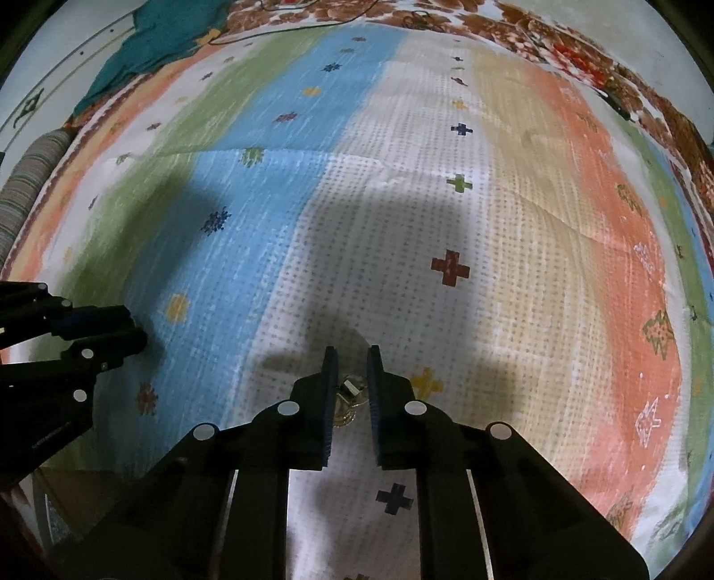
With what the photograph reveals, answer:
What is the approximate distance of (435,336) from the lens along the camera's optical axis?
12.1cm

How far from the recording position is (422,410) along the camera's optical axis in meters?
0.08

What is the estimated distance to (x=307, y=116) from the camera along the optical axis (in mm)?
190

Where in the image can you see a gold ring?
[348,394]

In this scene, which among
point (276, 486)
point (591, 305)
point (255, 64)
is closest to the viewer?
point (276, 486)

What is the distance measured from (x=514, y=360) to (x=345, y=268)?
96 millimetres

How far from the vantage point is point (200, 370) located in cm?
12.1

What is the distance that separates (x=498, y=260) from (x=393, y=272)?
2.28 inches

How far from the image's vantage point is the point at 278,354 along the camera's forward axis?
4.83 inches

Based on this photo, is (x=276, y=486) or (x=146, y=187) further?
(x=146, y=187)

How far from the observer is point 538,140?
0.586ft

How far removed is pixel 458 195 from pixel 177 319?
178 mm

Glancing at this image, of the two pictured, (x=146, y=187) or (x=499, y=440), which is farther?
(x=146, y=187)

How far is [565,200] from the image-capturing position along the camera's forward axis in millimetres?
149

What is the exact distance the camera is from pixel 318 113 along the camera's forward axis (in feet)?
0.62

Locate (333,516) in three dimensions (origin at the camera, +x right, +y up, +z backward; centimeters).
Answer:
(-1.1, -10.2, -9.3)

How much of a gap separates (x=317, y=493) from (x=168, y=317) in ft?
0.41

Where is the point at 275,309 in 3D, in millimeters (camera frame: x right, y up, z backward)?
(-40, -9, -131)
